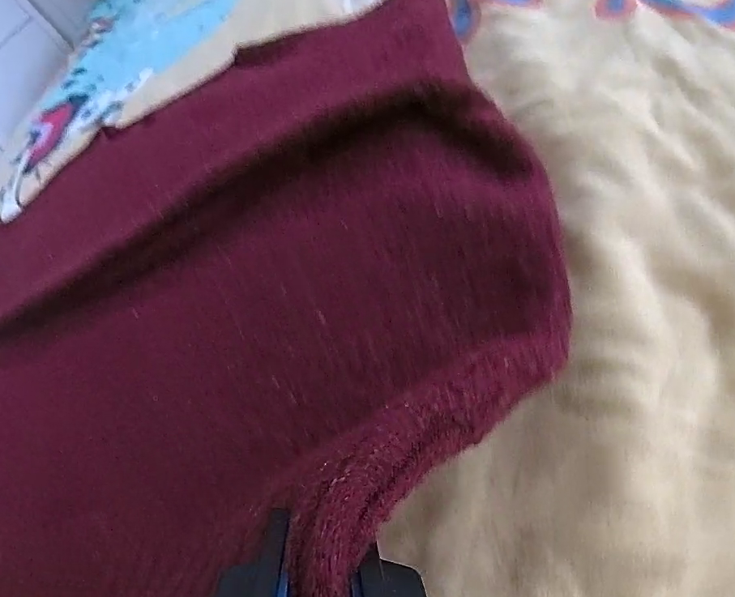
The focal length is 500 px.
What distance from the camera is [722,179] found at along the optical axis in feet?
0.58

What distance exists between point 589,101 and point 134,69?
2.097 ft

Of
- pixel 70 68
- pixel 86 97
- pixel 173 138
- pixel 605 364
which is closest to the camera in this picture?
pixel 605 364

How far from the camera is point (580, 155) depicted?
0.21 m

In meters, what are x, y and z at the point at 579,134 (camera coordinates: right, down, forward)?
(0.100, -0.080, 0.213)

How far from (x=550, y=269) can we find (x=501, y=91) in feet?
0.46

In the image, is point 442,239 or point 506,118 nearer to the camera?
point 442,239

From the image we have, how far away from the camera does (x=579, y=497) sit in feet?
0.46

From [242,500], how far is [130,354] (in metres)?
0.12

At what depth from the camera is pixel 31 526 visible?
207 mm

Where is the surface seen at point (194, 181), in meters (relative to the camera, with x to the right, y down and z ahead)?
(-0.096, -0.070, 0.268)

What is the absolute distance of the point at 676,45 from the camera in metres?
0.23

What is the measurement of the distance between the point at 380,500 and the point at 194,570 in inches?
4.45

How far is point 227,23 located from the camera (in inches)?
21.43

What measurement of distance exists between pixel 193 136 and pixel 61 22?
2.02m

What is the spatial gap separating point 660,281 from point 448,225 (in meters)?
0.09

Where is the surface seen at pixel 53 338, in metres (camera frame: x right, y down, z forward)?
(-0.207, 0.019, 0.285)

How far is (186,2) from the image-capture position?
2.600ft

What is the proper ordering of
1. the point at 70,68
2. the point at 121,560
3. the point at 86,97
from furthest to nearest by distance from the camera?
the point at 70,68
the point at 86,97
the point at 121,560

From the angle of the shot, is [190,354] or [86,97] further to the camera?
[86,97]

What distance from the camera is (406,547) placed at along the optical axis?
153 millimetres

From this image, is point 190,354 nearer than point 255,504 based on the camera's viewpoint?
No

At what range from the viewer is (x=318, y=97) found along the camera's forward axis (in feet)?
0.89
